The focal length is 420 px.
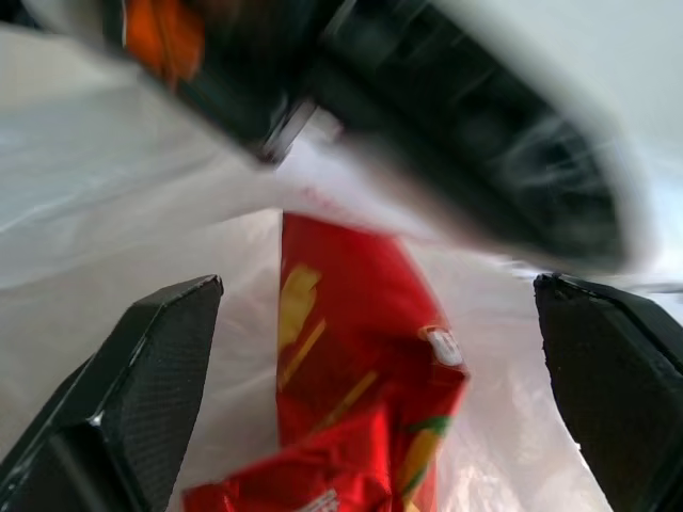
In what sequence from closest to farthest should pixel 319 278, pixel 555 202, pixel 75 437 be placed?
pixel 75 437
pixel 555 202
pixel 319 278

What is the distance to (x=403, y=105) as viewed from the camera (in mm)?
74

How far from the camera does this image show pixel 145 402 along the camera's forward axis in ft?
0.212

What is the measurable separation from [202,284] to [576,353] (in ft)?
0.256

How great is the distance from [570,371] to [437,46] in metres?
0.067

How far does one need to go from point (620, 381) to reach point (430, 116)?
5.5 centimetres

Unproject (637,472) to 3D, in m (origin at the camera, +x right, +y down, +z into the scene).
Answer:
(0.047, 0.033, 0.064)

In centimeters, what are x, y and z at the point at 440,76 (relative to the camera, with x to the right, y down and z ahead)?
(1.8, -3.1, 7.3)

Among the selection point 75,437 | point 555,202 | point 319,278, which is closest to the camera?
point 75,437

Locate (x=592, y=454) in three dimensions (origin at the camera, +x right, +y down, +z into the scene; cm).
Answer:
(4.6, 3.6, 7.5)

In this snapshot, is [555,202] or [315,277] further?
[315,277]

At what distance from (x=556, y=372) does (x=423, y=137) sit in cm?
5.7

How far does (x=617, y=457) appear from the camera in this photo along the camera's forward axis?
69 mm

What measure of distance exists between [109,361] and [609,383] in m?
0.082

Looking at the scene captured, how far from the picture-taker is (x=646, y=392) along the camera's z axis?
63 millimetres

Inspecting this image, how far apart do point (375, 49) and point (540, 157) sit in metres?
0.036

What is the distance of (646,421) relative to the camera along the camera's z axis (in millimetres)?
63

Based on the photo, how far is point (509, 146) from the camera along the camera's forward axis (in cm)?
7.5

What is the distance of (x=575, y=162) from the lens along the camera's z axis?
78 mm

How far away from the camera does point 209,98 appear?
3.00 inches

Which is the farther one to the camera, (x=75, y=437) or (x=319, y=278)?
(x=319, y=278)

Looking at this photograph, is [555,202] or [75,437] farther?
[555,202]

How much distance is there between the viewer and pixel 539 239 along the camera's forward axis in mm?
85
